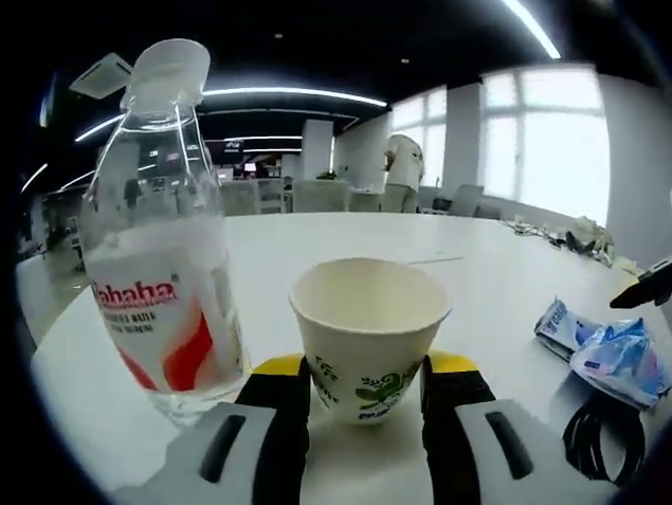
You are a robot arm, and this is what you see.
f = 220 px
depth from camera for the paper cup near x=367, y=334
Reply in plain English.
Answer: In this image, the depth of the paper cup near x=367, y=334 is roughly 0.067 m.
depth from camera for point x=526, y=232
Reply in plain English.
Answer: In this image, the depth of point x=526, y=232 is roughly 0.813 m.
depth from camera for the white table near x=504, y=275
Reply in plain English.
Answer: In this image, the depth of the white table near x=504, y=275 is roughly 0.319 m.
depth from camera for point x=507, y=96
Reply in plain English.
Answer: In this image, the depth of point x=507, y=96 is roughly 1.570 m.
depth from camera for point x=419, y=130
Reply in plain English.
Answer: In this image, the depth of point x=419, y=130 is roughly 3.299 m.
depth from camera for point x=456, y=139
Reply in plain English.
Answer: In this image, the depth of point x=456, y=139 is roughly 2.536 m.
